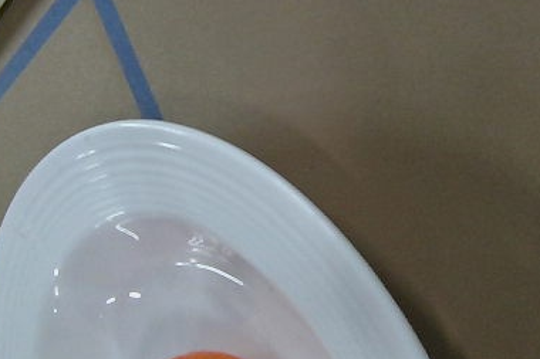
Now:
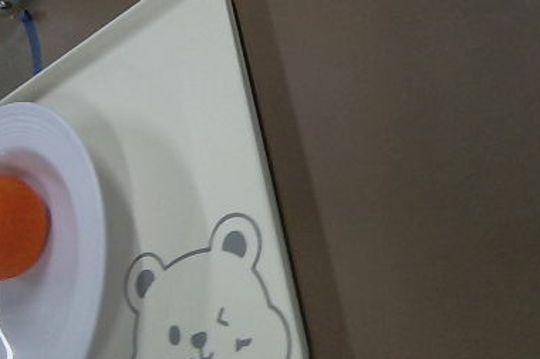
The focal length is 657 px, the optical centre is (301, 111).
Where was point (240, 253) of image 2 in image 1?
out of view
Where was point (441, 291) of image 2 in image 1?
out of view
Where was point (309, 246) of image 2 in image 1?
out of view
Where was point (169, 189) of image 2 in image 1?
out of view
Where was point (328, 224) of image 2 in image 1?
out of view
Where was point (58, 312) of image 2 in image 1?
out of view
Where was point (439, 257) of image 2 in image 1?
out of view
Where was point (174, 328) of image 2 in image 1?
out of view
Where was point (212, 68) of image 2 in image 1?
out of view
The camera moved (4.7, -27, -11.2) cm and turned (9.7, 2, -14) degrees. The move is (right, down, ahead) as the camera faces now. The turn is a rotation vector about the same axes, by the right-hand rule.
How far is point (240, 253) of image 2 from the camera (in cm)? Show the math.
Match in image 1: out of view, so can't triangulate
Estimated depth ≈ 35.3 cm
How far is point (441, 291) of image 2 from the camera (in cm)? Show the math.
Match in image 1: out of view, so can't triangulate
Estimated depth ≈ 28.7 cm
